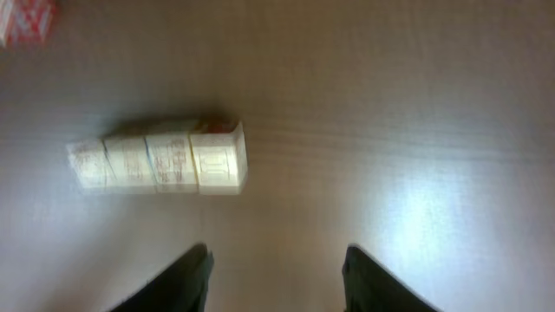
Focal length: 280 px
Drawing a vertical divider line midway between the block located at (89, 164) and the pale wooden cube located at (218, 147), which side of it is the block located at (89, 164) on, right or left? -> Left.
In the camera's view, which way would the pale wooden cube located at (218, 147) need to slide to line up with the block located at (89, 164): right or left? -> Left.
